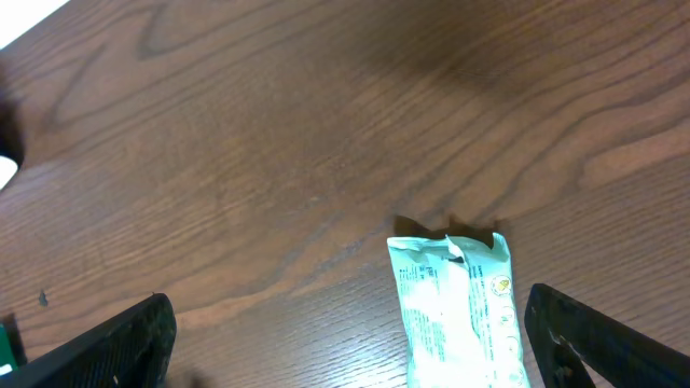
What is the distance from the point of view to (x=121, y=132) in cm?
32.4

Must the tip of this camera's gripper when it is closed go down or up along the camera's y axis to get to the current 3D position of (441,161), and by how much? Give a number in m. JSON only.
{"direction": "up", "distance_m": 0.057}

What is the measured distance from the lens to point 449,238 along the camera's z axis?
0.228 m

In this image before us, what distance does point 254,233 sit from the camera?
0.285 m

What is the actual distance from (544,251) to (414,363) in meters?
0.113

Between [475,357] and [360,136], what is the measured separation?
16.7 centimetres

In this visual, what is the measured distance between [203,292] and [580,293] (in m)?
0.281

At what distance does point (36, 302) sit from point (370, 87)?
0.387m

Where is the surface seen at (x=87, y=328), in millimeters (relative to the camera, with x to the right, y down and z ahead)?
(-241, 129, 329)

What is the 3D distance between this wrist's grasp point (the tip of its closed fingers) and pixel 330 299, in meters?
0.178

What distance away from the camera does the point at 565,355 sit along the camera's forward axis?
7.5 centimetres

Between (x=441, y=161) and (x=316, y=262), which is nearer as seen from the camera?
(x=441, y=161)

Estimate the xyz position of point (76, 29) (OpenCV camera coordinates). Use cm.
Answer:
(-26.3, -16.1, 34.3)

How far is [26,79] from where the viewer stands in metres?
0.359

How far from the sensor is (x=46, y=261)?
0.345 meters

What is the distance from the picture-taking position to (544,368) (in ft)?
0.271

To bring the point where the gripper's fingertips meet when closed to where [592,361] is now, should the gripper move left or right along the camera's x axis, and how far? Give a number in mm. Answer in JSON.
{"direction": "right", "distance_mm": 48}

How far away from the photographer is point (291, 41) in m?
0.281

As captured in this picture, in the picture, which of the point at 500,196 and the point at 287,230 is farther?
the point at 287,230

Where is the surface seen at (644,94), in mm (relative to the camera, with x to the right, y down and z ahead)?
(188, -61, 215)

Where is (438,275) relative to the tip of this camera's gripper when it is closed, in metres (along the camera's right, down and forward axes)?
(0.061, 0.018, 0.126)

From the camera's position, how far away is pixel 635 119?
0.709 ft

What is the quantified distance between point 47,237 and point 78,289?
64 millimetres

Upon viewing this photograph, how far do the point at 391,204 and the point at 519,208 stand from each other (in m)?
0.085

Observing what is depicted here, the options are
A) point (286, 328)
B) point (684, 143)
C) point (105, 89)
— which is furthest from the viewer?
point (105, 89)

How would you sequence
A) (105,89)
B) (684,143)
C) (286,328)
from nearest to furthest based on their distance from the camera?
(684,143), (286,328), (105,89)
